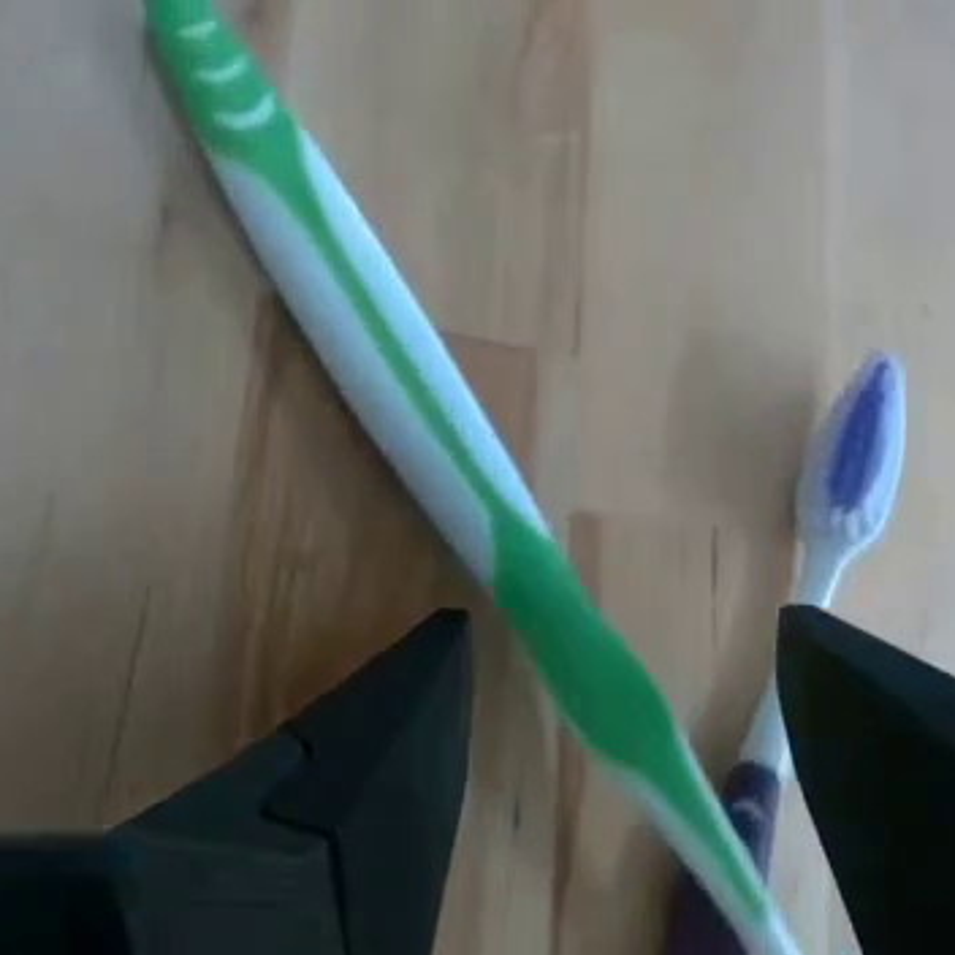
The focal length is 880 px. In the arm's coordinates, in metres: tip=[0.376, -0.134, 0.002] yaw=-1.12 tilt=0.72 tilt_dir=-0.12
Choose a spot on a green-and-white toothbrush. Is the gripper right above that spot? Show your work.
Green-and-white toothbrush: pixel (405, 383)
Where the gripper would land: (635, 636)
Offset right in the image ~ -0.031 m
Offset up in the image ~ 0.028 m
Image right, in the arm's axes = (cos(yaw), sin(yaw)) = (cos(-1.12), sin(-1.12)) = (0.436, -0.900)
Image up, in the arm's axes = (-sin(yaw), cos(yaw)) = (0.900, 0.436)
Move = offset right * image right + offset up * image up = -0.031 * (0.436, -0.900) + 0.028 * (0.900, 0.436) = (0.012, 0.040) m
Goal = tip + move = (0.376, -0.134) + (0.012, 0.040) = (0.388, -0.094) m
Length of the move = sqrt(0.012**2 + 0.040**2) = 0.042 m
Lined up (within 0.02 m)? 0.042 >= 0.02, so no
